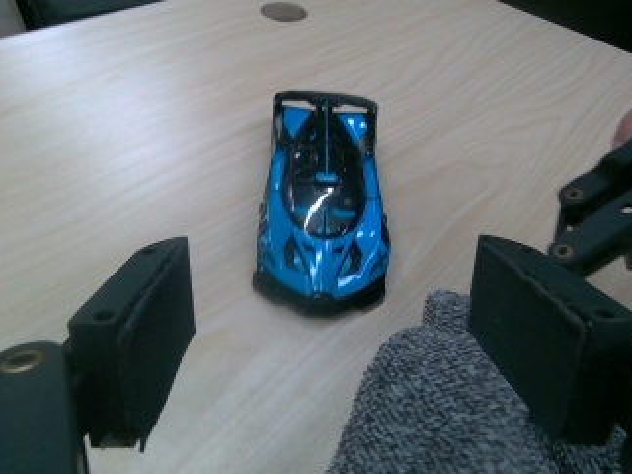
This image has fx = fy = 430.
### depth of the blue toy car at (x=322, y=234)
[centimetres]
approximately 21.6 centimetres

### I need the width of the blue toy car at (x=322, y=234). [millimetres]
approximately 63 millimetres

